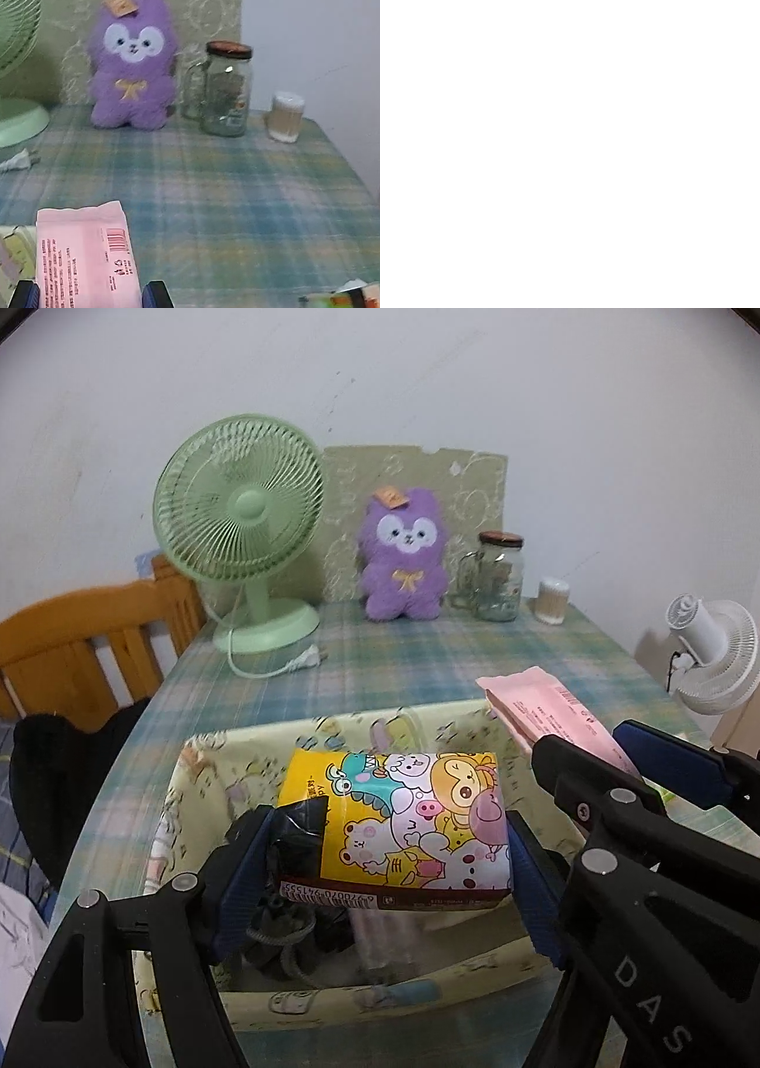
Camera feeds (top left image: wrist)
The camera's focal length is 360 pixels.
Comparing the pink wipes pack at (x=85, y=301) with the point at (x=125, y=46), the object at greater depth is the point at (x=125, y=46).
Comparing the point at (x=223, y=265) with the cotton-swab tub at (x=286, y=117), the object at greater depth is the cotton-swab tub at (x=286, y=117).
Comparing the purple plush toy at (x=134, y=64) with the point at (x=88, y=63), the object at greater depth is the point at (x=88, y=63).
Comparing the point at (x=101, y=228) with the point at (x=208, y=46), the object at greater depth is the point at (x=208, y=46).
